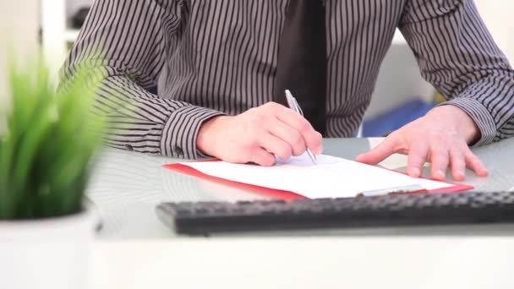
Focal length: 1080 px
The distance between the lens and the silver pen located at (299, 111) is 163.1cm.
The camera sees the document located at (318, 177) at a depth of 130.6cm.
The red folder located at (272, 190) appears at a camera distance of 124.7cm.
